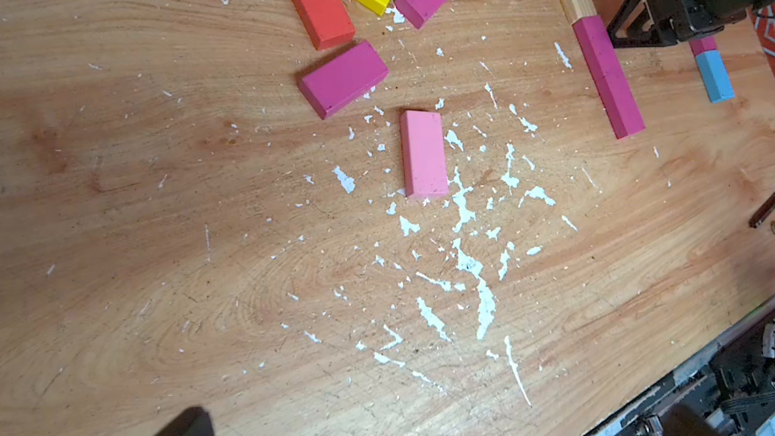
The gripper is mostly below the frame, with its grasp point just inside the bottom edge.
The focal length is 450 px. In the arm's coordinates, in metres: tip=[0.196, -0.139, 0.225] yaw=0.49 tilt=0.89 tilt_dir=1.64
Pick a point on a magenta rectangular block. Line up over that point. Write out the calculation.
Magenta rectangular block: pixel (356, 69)
Going straight down, the gripper lands at: (286, 367)
Gap right in the picture ≈ 0.028 m
Gap up in the picture ≈ 0.187 m
Picture right, in the arm's axes = (cos(yaw), sin(yaw)) = (cos(0.49), sin(0.49)) = (0.882, 0.471)
Picture up, in the arm's axes = (-sin(yaw), cos(yaw)) = (-0.471, 0.882)
Move = gap right * picture right + gap up * picture up = 0.028 * (0.882, 0.471) + 0.187 * (-0.471, 0.882) = (-0.063, 0.178) m
New position = tip + move = (0.196, -0.139) + (-0.063, 0.178) = (0.133, 0.039) m
Length of the move = sqrt((-0.063)^2 + 0.178^2) = 0.189 m
Lined up to begin with (within 0.02 m)? 0.189 >= 0.02, so no
